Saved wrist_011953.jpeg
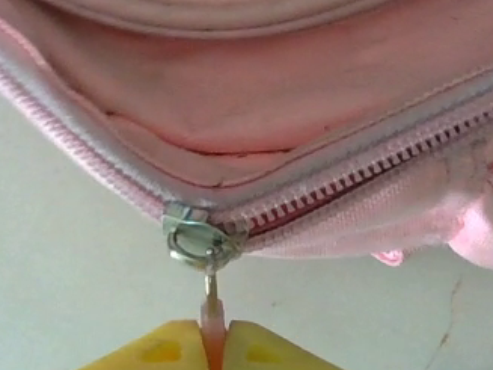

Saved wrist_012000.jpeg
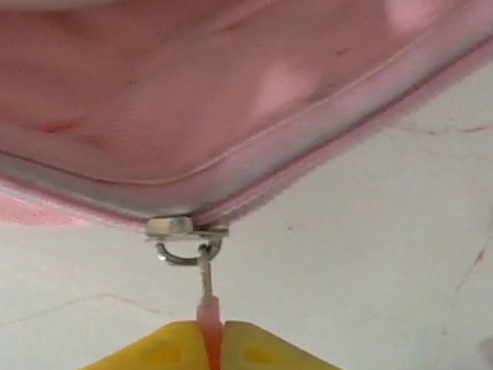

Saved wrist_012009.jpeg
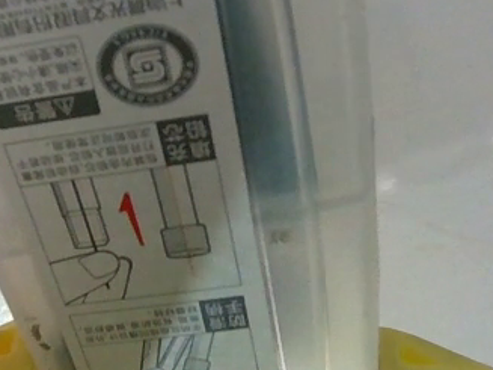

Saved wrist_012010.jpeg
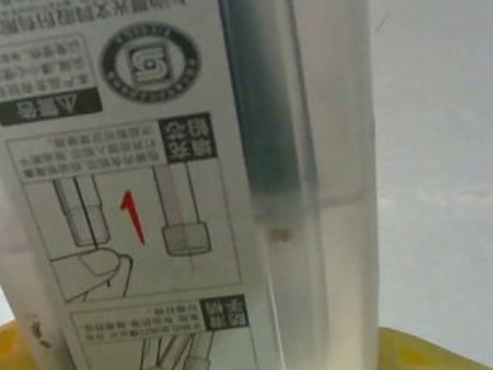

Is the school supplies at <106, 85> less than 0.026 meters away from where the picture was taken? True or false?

False

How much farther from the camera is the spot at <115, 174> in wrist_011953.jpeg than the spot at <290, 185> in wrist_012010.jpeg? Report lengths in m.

0.035 meters

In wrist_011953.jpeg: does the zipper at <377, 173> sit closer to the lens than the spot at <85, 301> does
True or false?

True

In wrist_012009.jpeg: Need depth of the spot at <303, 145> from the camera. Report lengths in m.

Approximately 0.061 meters

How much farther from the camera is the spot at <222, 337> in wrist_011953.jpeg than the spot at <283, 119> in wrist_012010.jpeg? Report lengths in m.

0.025 meters

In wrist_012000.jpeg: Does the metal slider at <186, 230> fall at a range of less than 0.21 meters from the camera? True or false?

True

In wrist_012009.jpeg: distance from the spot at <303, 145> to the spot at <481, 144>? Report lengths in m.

Approximately 0.073 meters

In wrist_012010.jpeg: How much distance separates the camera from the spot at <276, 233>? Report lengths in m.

Approximately 0.067 meters

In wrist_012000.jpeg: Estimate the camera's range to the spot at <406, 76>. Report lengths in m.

Approximately 0.131 meters

